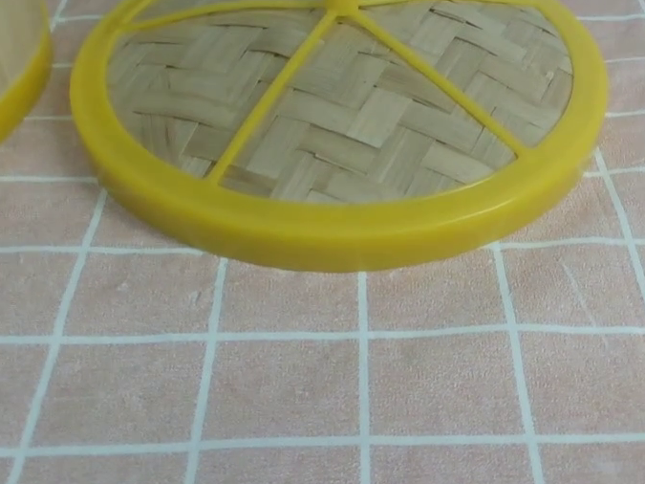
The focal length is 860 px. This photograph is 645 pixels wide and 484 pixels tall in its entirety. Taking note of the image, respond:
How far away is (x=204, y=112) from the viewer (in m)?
0.33

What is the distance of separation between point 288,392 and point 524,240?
0.10 meters

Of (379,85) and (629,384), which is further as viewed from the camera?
(379,85)

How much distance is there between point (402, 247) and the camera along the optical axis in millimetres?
291

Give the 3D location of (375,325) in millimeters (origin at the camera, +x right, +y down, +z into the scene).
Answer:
(17, 27, 280)

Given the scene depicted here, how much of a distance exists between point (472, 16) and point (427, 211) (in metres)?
0.12

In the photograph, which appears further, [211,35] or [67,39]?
[67,39]

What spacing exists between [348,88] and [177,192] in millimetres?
76

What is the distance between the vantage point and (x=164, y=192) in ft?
0.99

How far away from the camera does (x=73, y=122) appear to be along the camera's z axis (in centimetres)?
36.2

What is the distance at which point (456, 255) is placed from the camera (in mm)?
301

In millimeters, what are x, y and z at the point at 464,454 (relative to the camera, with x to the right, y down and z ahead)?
(40, 60, 246)

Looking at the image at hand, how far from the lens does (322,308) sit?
0.29 m

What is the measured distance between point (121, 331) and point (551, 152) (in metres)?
0.16

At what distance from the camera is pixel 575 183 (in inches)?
12.75

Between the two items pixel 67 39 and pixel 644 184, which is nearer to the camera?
pixel 644 184

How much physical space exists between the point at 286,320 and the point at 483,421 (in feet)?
0.23

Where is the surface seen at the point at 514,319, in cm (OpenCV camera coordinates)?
(6.2, 2.5, 28.0)

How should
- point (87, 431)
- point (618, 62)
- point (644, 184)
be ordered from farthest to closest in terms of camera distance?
point (618, 62), point (644, 184), point (87, 431)

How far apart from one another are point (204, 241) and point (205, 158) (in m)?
0.03

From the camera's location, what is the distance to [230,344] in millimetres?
277

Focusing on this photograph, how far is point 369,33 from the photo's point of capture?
0.34m

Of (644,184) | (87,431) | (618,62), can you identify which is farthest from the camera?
(618,62)
